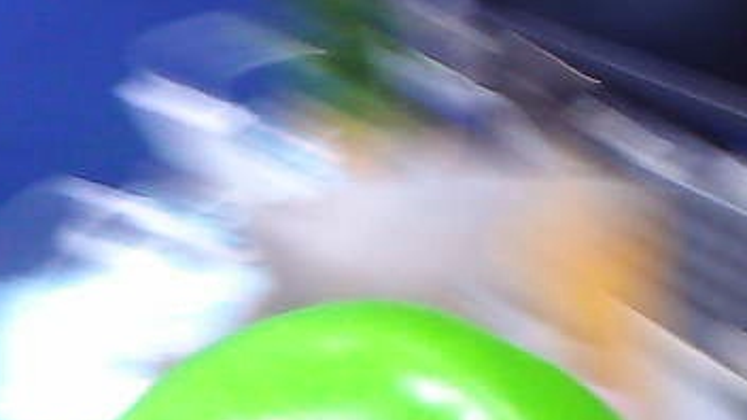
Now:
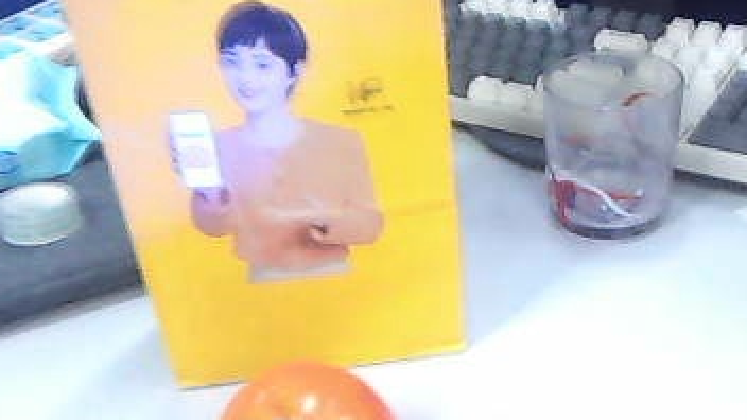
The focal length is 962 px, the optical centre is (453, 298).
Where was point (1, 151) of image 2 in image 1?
hidden
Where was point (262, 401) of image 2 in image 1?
out of view
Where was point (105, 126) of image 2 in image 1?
out of view
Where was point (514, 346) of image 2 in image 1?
out of view
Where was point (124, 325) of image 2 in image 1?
out of view
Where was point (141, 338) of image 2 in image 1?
out of view
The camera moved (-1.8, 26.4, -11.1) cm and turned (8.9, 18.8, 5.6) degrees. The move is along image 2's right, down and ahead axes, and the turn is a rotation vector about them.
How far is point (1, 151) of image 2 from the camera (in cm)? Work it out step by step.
Match in image 1: hidden, so can't triangulate
Depth ≈ 61.4 cm
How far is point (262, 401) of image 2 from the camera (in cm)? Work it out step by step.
Match in image 1: out of view, so can't triangulate
Depth ≈ 37.0 cm
